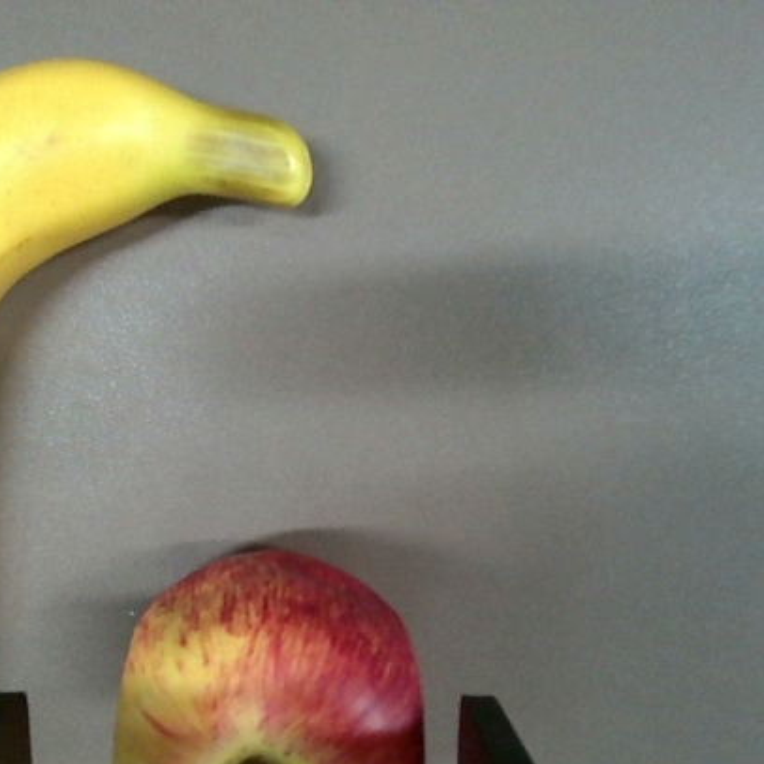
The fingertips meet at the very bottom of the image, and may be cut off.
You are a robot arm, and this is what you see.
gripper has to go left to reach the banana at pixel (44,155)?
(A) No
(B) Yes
(B)
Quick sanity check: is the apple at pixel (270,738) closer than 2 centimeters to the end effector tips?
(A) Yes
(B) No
(B)
